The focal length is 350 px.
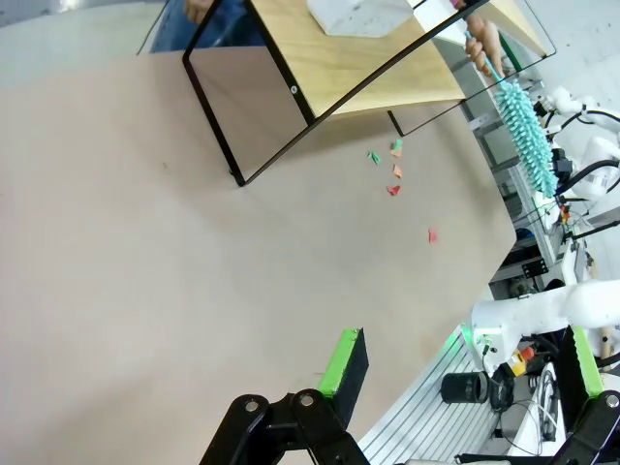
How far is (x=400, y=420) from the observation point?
725 millimetres

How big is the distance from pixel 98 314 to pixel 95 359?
44 mm

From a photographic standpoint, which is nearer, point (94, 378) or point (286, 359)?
point (94, 378)

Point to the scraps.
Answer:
(396,170)

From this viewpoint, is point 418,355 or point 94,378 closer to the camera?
point 94,378

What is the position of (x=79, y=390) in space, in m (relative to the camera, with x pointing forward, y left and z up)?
(0.248, 0.215, -0.127)

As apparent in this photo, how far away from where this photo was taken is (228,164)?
0.466 meters

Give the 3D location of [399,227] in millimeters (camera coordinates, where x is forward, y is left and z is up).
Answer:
(747, -180, 52)

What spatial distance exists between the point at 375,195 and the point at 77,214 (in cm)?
56.4

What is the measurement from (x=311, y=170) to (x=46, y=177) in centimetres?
42.1

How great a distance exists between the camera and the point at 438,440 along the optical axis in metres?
0.774

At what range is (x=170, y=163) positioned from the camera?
0.400 metres

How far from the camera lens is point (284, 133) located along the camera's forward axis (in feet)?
1.875

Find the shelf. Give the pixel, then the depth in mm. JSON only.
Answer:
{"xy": [329, 68], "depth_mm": 363}

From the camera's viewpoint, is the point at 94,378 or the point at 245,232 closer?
the point at 94,378

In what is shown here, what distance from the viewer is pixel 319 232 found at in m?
0.558

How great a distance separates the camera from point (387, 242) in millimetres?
698

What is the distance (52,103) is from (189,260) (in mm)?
256

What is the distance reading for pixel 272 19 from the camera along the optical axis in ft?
1.073
